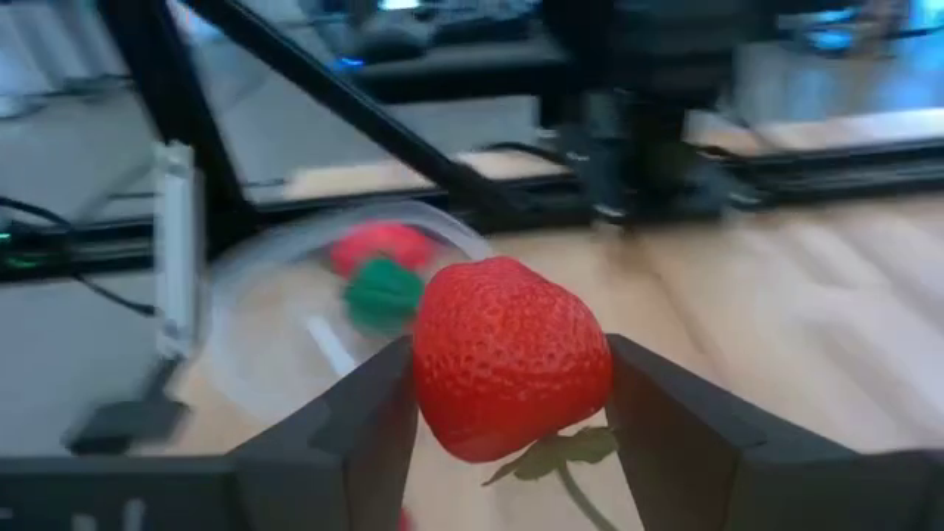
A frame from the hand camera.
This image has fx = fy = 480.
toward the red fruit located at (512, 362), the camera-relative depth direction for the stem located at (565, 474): closer
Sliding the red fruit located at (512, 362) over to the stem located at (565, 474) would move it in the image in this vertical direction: down.
